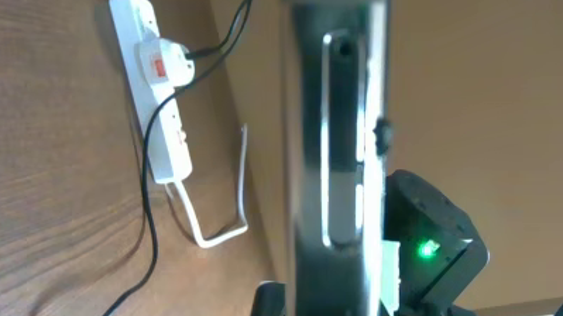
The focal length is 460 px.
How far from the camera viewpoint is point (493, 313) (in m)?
0.832

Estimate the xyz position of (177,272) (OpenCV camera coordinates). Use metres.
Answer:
(-0.114, 0.128, 0.530)

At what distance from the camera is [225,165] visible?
0.774m

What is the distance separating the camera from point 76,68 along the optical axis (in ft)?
1.397

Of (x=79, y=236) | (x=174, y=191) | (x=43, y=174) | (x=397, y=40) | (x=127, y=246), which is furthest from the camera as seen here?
(x=397, y=40)

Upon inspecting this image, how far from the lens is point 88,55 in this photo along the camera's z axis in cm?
44.7

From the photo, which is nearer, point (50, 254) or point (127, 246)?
point (50, 254)

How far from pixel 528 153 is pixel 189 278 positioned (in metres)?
0.623

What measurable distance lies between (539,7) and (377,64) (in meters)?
0.861

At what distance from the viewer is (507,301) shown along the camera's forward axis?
2.747ft

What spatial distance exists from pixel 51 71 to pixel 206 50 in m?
0.415

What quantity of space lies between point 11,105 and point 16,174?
0.050 m

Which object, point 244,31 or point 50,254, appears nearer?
point 50,254

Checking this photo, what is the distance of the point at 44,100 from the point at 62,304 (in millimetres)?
153

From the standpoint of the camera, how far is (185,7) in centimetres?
73.9

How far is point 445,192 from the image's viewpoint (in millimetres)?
828

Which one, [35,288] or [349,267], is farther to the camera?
[35,288]

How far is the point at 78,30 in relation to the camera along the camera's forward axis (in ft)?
1.445

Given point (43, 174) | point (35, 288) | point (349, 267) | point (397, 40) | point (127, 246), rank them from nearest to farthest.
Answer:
point (349, 267) → point (35, 288) → point (43, 174) → point (127, 246) → point (397, 40)

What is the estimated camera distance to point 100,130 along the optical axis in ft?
1.450

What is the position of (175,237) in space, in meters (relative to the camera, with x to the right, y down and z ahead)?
(-0.119, 0.091, 0.548)

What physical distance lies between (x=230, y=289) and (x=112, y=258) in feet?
0.960

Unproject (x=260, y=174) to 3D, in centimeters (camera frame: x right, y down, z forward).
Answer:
(-3.9, 3.2, 91.6)
